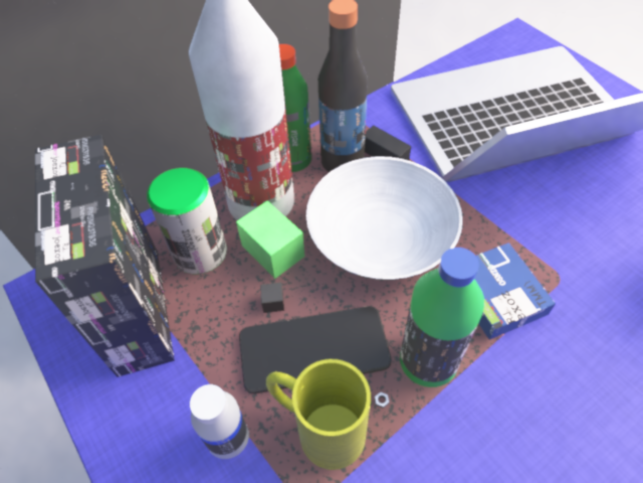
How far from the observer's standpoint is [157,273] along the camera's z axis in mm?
639

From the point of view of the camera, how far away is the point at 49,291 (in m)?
0.446

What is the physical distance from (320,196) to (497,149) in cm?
21.4

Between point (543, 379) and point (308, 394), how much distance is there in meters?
0.253

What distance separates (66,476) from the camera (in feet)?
4.130

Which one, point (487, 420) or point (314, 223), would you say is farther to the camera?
point (314, 223)

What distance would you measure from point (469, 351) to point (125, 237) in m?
0.374

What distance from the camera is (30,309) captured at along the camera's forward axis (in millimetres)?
644

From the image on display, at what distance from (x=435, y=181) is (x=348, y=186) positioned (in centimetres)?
11.0

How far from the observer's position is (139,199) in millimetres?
1126

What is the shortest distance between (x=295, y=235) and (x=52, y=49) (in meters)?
0.503

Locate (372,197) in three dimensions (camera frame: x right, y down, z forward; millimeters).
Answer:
(66, -57, 715)

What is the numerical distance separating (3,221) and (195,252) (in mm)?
541

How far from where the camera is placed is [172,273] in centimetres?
66.7

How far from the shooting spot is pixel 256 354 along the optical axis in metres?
0.593

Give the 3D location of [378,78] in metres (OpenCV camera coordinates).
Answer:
(0.138, -0.394, 1.336)

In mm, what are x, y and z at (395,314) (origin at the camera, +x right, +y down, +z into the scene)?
(84, 83, 626)

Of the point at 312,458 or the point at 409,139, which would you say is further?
the point at 409,139

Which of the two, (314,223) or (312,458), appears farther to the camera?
(314,223)

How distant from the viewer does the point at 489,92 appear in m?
0.828

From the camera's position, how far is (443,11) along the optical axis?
7.535 feet

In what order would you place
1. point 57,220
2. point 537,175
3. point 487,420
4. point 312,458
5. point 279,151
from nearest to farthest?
point 57,220 < point 312,458 < point 487,420 < point 279,151 < point 537,175

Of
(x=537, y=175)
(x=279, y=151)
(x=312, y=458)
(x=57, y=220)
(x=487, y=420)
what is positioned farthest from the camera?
(x=537, y=175)
